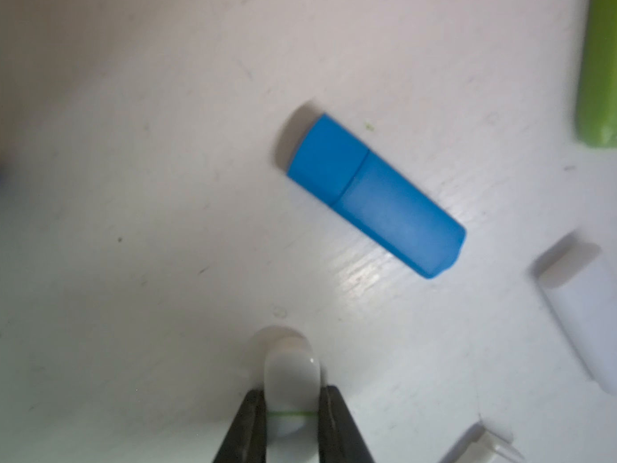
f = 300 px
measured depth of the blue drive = 7.1 cm.
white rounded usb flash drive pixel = (x=290, y=369)
